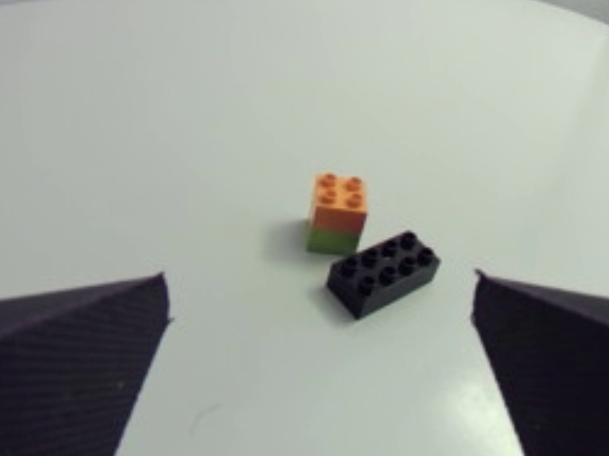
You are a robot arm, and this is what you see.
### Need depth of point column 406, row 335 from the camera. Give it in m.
Its depth is about 0.310 m.

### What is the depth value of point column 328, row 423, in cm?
Depth: 26.3 cm.

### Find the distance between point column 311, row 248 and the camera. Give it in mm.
Maybe 347 mm.

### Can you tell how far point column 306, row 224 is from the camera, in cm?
I'd say 36.8 cm.

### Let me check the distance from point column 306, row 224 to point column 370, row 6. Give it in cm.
Roughly 45.5 cm.

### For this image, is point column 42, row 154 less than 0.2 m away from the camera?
No.

